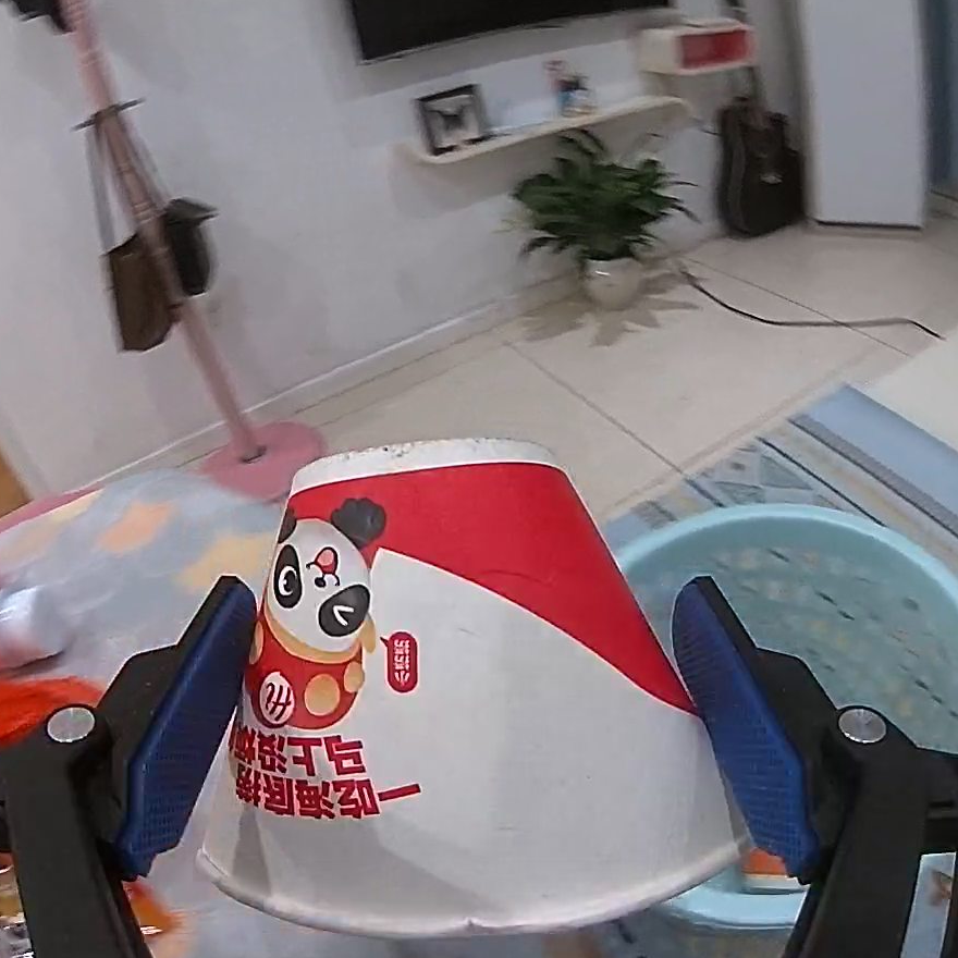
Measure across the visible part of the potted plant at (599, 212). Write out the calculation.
Actual size ≈ 39.8 cm
Opposite edges: (541, 172), (649, 247)
Size in the image = √((649 - 541)² + (247 - 172)²) = 131 px
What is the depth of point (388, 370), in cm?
203.5
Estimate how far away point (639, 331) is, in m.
1.918
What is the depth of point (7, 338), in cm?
150.2
